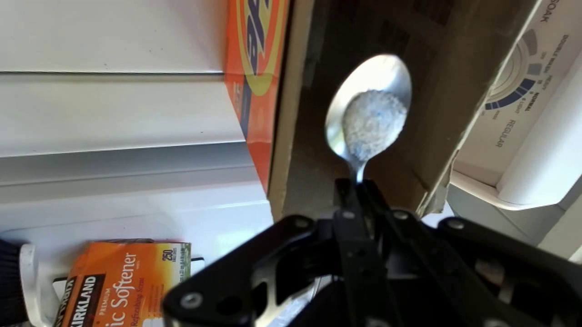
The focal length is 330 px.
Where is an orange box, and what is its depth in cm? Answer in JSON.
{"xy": [257, 16], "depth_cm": 21.7}
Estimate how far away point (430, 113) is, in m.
0.220
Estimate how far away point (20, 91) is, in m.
0.310
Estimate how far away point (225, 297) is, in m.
0.086
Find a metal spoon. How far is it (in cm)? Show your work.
Pixel: (370, 102)
Edge pixels: (335, 153), (405, 65)
Size in the image = sqrt((405 - 335)**2 + (153 - 65)**2) = 112 px
Real size ~ 4.9 cm
Distance from the camera = focal length * real size / size in the image = 330 * 4.9 / 112 = 14.4 cm
